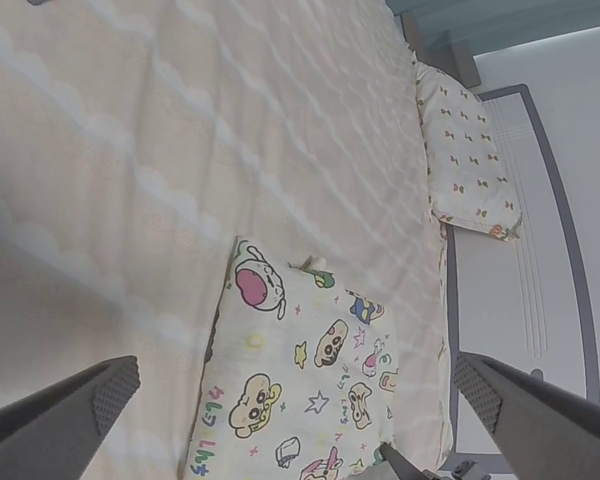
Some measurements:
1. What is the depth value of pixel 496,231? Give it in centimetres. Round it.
Around 104 cm.
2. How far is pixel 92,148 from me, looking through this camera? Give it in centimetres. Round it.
17 cm.
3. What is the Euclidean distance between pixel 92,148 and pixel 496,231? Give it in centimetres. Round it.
I'd say 118 cm.
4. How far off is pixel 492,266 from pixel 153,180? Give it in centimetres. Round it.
Looks like 116 cm.
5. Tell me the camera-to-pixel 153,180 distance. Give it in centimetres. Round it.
About 21 cm.
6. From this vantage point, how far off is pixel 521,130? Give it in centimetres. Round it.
Somewhere near 119 cm.
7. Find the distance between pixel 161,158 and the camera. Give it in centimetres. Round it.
21 cm from the camera.
